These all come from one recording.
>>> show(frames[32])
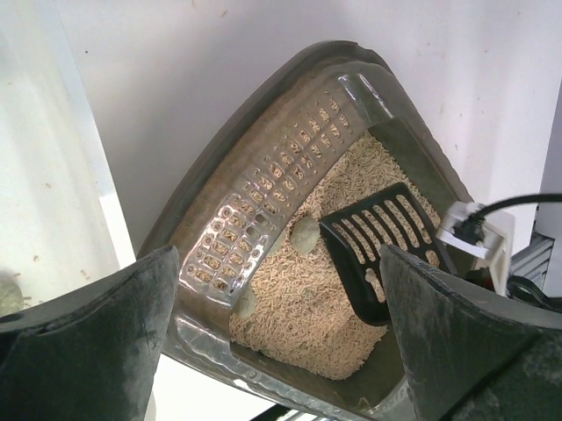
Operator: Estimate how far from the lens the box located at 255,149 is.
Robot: 208 millimeters.
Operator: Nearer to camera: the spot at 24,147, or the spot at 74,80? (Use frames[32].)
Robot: The spot at 74,80.
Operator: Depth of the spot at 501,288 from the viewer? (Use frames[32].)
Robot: 222 millimeters.
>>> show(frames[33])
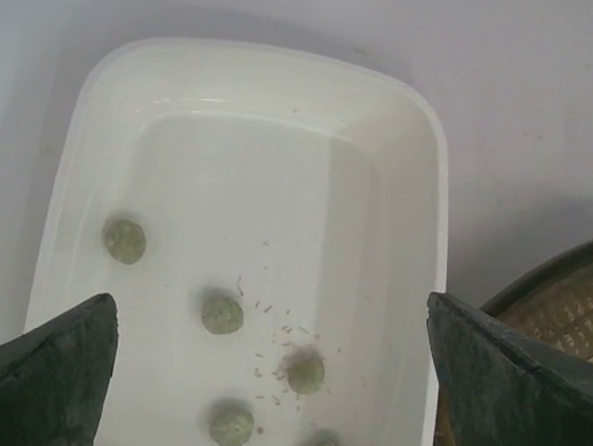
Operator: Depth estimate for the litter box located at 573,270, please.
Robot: 407 millimeters.
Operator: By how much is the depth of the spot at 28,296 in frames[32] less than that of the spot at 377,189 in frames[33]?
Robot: 241 millimeters.
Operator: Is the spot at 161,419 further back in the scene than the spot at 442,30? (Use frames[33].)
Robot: No.
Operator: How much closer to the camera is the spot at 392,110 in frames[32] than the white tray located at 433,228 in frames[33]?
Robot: 151 millimeters.
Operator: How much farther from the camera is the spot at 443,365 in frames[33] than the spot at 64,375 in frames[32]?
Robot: 63 millimeters.
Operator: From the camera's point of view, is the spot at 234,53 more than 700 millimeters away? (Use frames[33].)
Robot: No.
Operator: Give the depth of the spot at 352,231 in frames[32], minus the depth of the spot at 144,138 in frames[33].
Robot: -136 millimeters.
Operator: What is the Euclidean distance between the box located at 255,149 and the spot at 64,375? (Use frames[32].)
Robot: 156 millimeters.
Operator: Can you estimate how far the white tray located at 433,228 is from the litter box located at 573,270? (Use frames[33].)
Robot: 117 millimeters.
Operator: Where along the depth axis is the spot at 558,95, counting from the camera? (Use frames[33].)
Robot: 516 millimeters.
